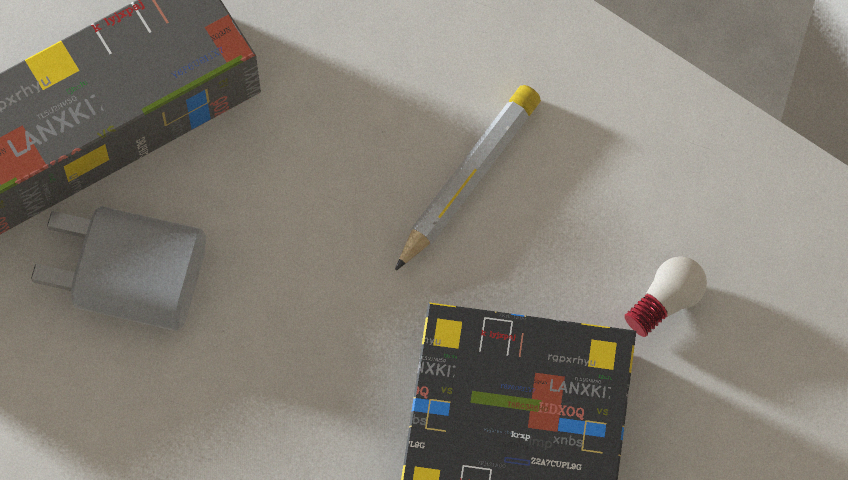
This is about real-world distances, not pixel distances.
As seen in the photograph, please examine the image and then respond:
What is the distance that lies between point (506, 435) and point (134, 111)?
187 mm

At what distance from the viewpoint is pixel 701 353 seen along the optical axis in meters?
1.122

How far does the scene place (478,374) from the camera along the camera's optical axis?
1.091 m

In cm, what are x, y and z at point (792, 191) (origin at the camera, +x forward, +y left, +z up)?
(114.5, -14.2, 1.9)

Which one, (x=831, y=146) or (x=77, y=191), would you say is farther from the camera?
(x=831, y=146)

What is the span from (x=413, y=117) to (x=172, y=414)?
5.95 inches

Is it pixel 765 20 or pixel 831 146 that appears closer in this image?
pixel 831 146

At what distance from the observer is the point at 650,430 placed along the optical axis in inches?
43.74

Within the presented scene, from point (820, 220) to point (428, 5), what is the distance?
17.6cm

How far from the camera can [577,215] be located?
3.746ft

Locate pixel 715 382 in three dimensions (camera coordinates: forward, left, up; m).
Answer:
(1.118, -0.110, -0.054)

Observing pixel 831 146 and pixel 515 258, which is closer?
pixel 515 258

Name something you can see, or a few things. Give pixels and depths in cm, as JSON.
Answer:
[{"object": "pencil", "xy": [470, 172], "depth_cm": 113.8}]

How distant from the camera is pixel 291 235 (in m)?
1.139

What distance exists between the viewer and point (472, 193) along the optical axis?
3.757 feet

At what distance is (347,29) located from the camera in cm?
117.0

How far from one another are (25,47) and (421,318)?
0.632ft

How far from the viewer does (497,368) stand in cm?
109.2
